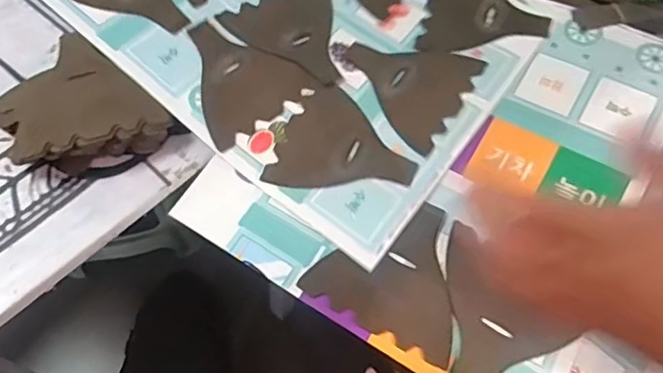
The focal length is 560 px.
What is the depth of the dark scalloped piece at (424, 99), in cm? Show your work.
Opposite edges: (352, 43), (455, 116)
Actual size ≈ 14.5 cm
Size in pixels = sqrt((455 - 352)^2 + (116 - 43)^2) = 126 px
Distance from the camera = focal length * actual size / size in pixels = 560 * 14.5 / 126 = 64.4 cm
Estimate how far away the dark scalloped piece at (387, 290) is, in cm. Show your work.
Opposite edges: (430, 204), (430, 363)
Actual size ≈ 15.4 cm
Size in pixels = 363 - 204 = 159 px
Distance from the camera = focal length * actual size / size in pixels = 560 * 15.4 / 159 = 54.2 cm
